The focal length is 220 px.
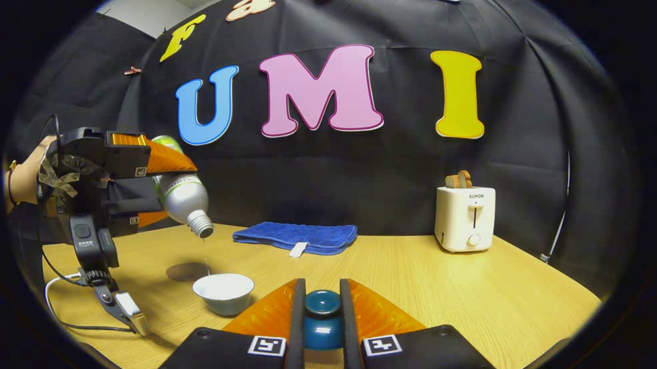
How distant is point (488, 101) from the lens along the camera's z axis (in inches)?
17.01

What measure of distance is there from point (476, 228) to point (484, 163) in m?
0.253

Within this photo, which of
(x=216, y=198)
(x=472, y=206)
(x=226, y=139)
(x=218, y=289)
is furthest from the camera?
(x=216, y=198)

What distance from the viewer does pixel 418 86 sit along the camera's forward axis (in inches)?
19.43

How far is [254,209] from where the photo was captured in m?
0.723

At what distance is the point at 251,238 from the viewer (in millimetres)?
587

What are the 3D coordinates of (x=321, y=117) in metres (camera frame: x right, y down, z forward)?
(-0.020, -0.219, 0.589)

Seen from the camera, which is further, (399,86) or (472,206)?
(399,86)

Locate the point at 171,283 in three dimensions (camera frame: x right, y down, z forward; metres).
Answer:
(-0.276, 0.197, 0.263)

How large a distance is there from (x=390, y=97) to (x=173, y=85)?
0.949 m

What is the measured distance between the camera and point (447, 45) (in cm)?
42.8

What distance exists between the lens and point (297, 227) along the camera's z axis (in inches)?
26.41

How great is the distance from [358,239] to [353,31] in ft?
2.429

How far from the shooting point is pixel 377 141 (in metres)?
0.567

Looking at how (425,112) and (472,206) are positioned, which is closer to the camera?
(472,206)

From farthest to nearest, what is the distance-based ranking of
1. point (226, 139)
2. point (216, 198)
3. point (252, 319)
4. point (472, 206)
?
point (216, 198), point (226, 139), point (472, 206), point (252, 319)

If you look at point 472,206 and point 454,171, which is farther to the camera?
point 454,171

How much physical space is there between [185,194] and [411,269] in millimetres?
399

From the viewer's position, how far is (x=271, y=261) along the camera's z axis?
44.0 cm

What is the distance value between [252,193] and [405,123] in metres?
0.551

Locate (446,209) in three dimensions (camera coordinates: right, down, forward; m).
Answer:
(0.266, 0.063, 0.426)

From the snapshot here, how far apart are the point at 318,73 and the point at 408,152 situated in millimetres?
373

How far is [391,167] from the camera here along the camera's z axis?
57.6 cm
